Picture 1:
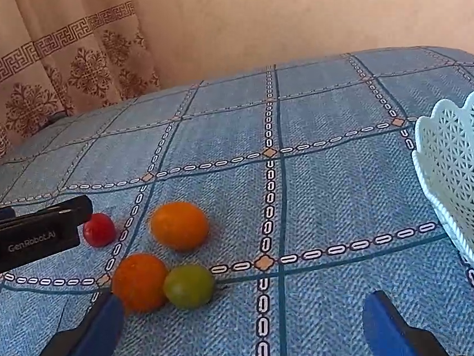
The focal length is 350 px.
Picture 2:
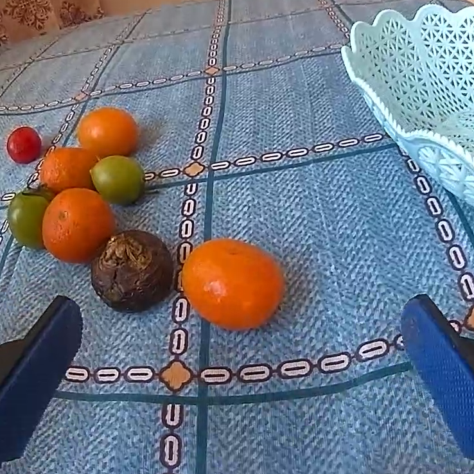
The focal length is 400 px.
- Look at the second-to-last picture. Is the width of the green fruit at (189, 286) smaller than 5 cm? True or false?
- true
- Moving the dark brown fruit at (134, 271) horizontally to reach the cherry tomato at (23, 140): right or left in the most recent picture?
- left
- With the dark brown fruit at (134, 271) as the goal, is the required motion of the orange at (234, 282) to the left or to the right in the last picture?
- left
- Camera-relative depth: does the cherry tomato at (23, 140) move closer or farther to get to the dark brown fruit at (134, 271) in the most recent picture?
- closer
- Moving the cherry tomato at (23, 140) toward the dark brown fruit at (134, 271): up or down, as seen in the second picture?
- down
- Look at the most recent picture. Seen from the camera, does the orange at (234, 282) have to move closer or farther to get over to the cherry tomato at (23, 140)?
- farther
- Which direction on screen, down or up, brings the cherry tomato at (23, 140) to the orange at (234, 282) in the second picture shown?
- down
